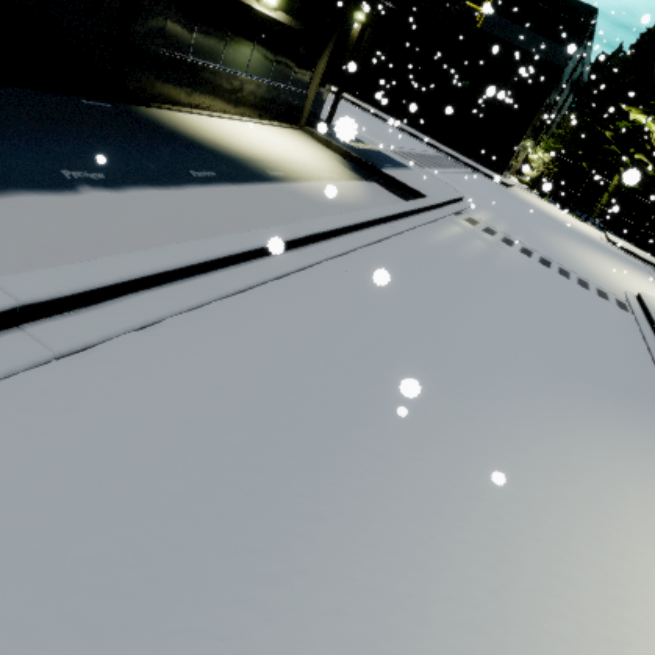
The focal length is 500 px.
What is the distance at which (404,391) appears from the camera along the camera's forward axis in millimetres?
3751

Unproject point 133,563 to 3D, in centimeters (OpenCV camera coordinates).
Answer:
(-109, 133, 274)

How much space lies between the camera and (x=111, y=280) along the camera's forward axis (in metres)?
4.62

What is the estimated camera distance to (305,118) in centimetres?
1731

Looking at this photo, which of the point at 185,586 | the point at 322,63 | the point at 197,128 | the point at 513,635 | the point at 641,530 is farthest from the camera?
the point at 322,63

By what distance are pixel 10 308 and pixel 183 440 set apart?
5.26 feet

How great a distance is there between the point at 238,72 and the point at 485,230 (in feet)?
29.3

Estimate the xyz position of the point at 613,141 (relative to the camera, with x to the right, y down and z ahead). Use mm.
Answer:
(20333, -13014, 36063)

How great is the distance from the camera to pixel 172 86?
11.9 metres

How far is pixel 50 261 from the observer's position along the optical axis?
539 centimetres

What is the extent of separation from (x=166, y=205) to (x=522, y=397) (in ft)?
19.5

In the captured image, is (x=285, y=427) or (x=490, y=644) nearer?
(x=490, y=644)

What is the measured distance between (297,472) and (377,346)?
2754mm

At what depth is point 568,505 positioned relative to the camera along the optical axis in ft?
16.3

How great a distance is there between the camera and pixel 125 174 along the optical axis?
7725 mm

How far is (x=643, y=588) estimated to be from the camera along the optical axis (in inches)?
170

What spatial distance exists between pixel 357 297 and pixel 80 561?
5.35 meters

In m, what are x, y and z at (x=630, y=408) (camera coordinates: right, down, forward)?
(5.16, 1.40, 8.21)

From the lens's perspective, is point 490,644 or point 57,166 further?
point 57,166

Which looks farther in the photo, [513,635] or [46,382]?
[46,382]

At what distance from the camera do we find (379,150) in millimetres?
20249

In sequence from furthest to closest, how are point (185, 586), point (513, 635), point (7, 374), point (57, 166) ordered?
point (57, 166) > point (7, 374) > point (513, 635) > point (185, 586)

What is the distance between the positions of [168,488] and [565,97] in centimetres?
5665
